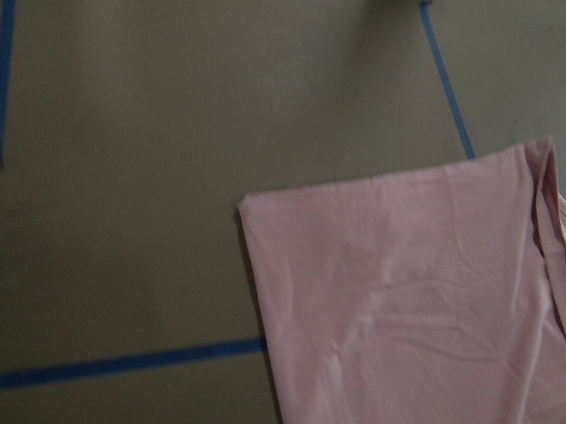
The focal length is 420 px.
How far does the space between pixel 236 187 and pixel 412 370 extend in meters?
0.19

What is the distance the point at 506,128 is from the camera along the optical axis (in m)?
0.43

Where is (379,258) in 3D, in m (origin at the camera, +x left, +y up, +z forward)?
(-0.077, -0.037, 0.337)

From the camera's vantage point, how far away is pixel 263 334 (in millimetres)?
294

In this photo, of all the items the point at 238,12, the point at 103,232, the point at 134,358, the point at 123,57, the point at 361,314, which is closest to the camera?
the point at 134,358

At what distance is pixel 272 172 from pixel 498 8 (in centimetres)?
37.4

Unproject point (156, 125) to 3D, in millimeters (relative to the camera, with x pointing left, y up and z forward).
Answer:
(100, 68, 335)

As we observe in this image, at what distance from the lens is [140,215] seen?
304 mm

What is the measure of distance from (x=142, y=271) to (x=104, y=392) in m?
0.08

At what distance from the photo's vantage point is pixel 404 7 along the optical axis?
46.2 centimetres

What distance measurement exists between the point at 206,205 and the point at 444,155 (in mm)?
228

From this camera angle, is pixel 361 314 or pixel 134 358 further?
pixel 361 314

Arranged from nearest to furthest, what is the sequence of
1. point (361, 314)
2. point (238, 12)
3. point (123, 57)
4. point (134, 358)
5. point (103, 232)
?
point (134, 358) < point (103, 232) < point (361, 314) < point (123, 57) < point (238, 12)

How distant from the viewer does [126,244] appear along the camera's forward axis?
0.965 ft

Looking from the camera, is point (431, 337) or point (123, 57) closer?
point (431, 337)

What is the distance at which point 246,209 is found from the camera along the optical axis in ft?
1.07

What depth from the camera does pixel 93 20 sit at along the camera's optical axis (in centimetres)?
35.8

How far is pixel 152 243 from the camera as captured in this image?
299mm

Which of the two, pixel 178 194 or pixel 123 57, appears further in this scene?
pixel 123 57

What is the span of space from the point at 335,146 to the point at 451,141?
12.2 centimetres

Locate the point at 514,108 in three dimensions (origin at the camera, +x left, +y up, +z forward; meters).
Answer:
(-0.243, 0.109, 0.444)

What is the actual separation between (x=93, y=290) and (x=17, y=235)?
0.06m

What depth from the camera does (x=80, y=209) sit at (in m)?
0.30
